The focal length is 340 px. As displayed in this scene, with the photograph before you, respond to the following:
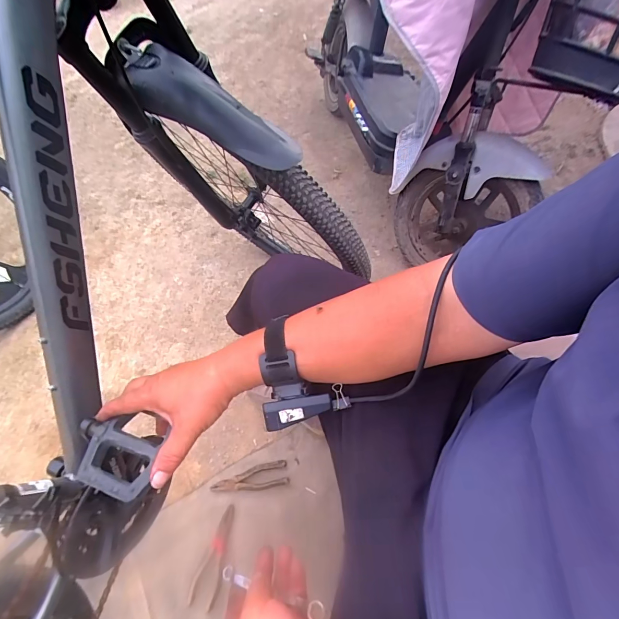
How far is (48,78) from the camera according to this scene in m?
0.326

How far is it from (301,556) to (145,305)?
29.43 inches

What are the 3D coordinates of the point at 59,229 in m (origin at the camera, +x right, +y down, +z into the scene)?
(-0.267, -0.085, 0.366)

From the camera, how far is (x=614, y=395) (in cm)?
15.3

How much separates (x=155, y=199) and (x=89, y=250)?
0.979 ft

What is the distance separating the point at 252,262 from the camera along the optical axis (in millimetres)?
1061

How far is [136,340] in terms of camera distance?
94.0 cm

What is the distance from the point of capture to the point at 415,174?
84.1 cm

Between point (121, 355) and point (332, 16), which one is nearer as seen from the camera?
point (121, 355)

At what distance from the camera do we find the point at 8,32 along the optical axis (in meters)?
0.299

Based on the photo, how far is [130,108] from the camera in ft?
1.473

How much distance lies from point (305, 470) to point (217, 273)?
0.622 meters

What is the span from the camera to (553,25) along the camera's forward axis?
0.572 m

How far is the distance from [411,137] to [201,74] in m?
0.608

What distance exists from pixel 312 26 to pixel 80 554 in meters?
2.156

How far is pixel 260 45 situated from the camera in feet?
5.719

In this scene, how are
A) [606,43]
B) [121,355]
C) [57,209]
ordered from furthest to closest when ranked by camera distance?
1. [121,355]
2. [606,43]
3. [57,209]

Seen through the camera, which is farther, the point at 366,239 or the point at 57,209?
the point at 366,239

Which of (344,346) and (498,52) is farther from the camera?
(498,52)

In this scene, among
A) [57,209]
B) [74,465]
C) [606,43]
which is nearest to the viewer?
[57,209]

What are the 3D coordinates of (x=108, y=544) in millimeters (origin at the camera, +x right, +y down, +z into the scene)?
(-271, 317, 461)

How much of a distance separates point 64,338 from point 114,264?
0.788 m

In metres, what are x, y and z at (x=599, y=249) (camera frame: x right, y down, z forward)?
(0.166, -0.035, 0.196)
